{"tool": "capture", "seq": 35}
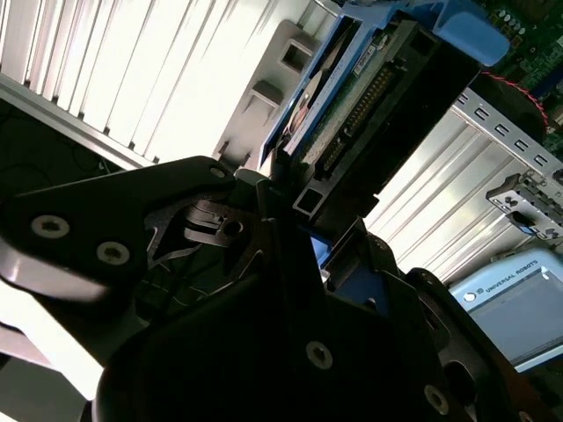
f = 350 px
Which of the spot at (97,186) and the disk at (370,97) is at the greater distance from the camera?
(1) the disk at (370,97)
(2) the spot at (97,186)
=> (1) the disk at (370,97)
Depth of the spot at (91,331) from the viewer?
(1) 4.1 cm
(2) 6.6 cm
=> (2) 6.6 cm
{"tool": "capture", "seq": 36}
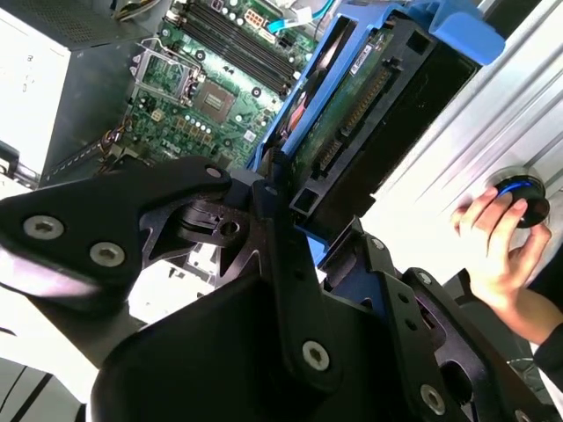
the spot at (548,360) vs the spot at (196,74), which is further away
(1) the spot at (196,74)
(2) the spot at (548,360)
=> (2) the spot at (548,360)
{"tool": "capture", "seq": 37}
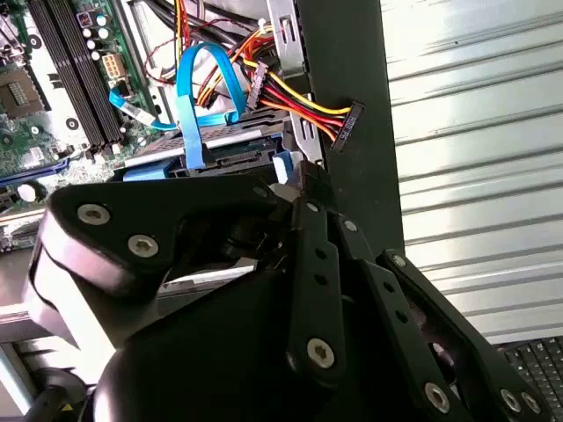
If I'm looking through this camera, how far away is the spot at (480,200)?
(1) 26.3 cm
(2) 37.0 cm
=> (2) 37.0 cm
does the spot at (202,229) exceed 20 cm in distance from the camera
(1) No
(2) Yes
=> (1) No
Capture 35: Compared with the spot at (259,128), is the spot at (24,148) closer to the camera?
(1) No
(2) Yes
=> (1) No
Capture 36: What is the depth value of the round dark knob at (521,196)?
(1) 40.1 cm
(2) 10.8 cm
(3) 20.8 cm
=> (1) 40.1 cm
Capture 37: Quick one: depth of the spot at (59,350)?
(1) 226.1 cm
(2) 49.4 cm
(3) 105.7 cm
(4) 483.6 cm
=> (2) 49.4 cm
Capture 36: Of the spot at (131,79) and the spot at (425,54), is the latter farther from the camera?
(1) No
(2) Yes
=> (1) No
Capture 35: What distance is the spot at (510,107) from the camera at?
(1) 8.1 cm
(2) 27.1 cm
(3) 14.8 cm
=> (2) 27.1 cm
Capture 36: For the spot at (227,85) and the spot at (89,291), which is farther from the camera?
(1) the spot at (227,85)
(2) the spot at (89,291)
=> (1) the spot at (227,85)
